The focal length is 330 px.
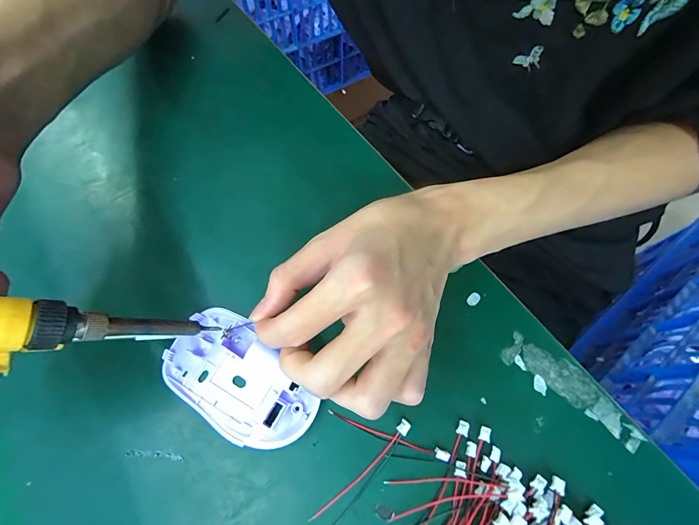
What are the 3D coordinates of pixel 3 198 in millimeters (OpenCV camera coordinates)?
(-177, -33, 167)

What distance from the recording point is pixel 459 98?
271 mm

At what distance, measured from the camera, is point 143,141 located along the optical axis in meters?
0.288

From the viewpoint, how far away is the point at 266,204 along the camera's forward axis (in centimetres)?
26.2

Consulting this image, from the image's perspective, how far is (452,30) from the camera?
236 millimetres

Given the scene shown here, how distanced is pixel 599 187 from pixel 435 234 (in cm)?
12.1

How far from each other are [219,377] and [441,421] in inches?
5.32

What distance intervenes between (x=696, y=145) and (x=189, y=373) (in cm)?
35.2

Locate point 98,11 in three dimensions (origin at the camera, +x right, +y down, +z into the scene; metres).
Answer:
(-0.176, -0.175, 0.228)

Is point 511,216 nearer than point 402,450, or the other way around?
point 402,450

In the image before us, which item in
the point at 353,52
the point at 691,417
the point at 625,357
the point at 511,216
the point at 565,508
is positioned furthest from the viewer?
the point at 353,52

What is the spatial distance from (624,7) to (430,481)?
268mm

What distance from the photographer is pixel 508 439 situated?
187 mm

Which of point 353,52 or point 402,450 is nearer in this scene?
point 402,450

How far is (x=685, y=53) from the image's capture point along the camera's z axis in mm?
176

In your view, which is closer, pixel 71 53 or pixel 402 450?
pixel 402 450

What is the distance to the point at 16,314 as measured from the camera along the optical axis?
12.0 cm

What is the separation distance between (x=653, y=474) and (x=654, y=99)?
222 mm

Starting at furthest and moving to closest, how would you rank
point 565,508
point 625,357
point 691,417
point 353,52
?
point 353,52
point 625,357
point 691,417
point 565,508

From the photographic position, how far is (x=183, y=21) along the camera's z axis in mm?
330

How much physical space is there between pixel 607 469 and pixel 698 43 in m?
0.234

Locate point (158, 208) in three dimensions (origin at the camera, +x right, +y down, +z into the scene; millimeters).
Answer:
(-149, -42, 254)

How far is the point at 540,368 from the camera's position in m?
0.205
